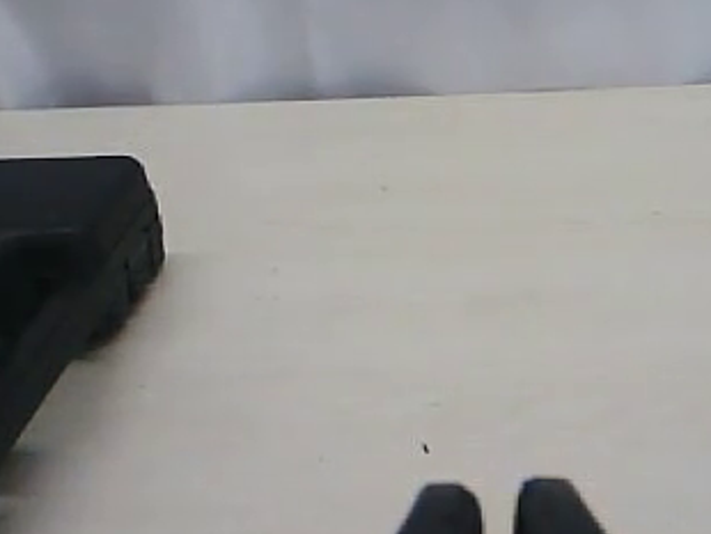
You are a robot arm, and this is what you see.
the point at 88,413 camera range (m)	0.471
the point at 237,312 camera range (m)	0.523
the point at 81,349 camera range (m)	0.511
the point at 198,503 camera range (m)	0.415
the point at 331,315 camera range (m)	0.512
